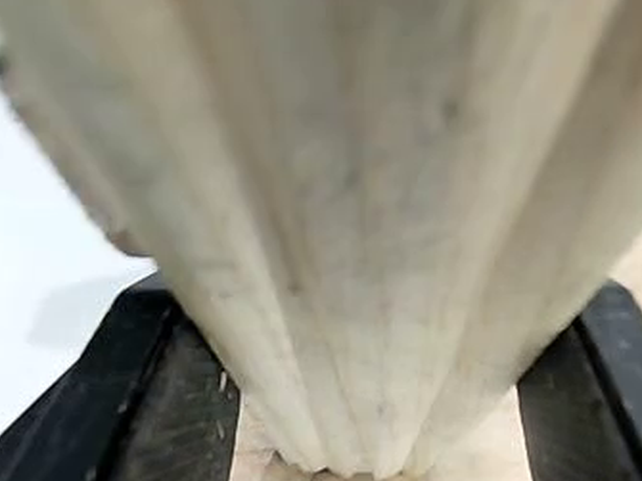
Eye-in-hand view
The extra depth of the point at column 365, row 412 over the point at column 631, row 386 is 3 cm.
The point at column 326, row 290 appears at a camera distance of 6 cm.
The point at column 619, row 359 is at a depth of 6 cm.
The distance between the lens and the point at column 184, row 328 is 7 cm.
